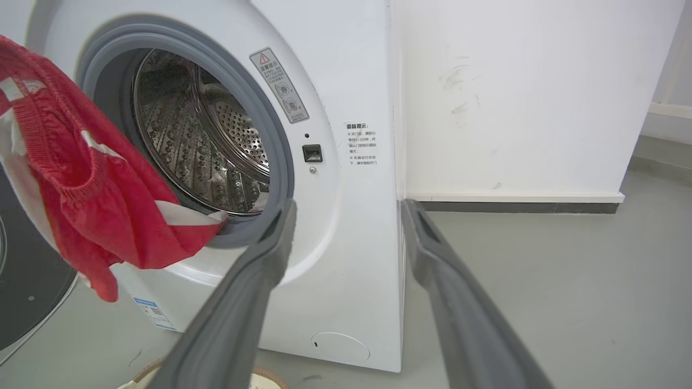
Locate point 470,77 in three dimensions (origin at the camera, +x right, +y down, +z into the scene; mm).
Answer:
(363, -327, 752)

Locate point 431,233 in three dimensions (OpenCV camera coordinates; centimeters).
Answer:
(3.0, 1.4, 9.0)

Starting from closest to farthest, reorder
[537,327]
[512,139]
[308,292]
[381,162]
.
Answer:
[381,162], [308,292], [537,327], [512,139]

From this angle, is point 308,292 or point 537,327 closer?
point 308,292

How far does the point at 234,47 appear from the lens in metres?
0.281

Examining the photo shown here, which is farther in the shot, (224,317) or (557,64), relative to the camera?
(557,64)

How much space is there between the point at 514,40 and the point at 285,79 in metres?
0.704

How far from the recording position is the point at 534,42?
0.669m

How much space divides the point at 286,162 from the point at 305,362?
0.477 m

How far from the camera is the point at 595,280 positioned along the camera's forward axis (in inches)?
25.47

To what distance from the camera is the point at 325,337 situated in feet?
1.643

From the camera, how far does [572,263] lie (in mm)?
705

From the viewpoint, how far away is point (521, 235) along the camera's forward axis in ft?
2.710

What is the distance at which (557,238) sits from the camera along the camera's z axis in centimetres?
79.2

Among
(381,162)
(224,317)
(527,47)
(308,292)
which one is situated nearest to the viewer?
(224,317)

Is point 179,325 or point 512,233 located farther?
point 512,233

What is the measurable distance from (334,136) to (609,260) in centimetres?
88.0

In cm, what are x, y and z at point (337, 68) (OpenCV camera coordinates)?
(-0.6, -11.6, 25.0)

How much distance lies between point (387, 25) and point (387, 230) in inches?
8.77

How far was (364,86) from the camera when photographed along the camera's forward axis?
25.3 cm

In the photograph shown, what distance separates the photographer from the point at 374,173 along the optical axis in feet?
0.975

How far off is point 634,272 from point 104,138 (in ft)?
3.661

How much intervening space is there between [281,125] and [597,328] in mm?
768
